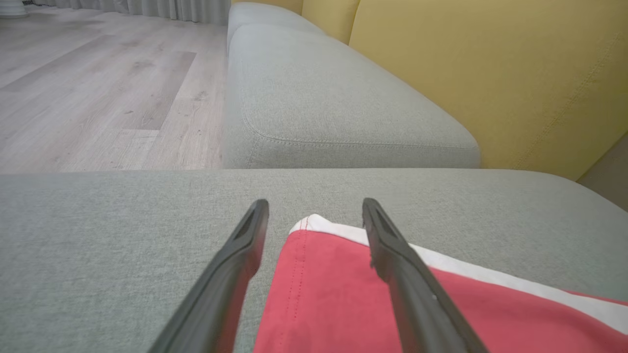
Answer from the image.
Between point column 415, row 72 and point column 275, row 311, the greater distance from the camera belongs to point column 415, row 72.
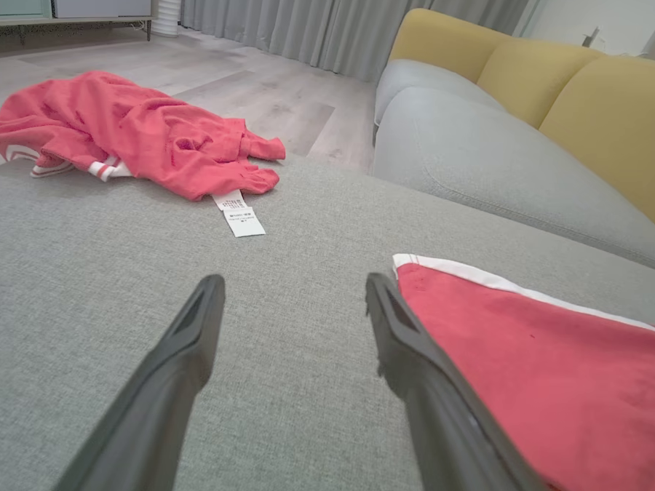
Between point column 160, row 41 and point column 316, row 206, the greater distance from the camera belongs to point column 160, row 41.
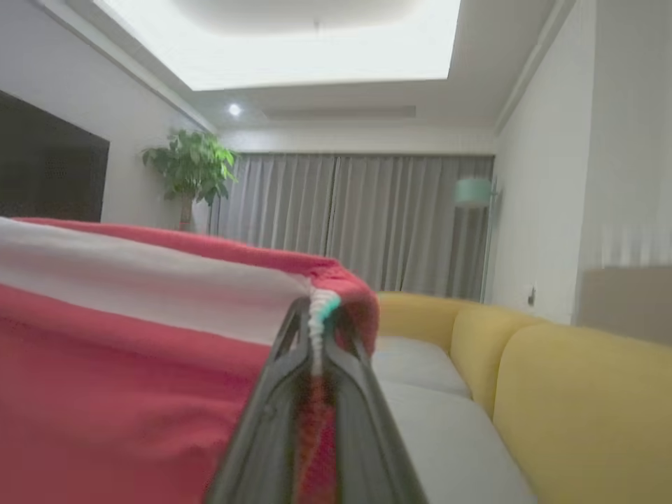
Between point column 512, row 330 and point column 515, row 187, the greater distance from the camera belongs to point column 515, row 187.
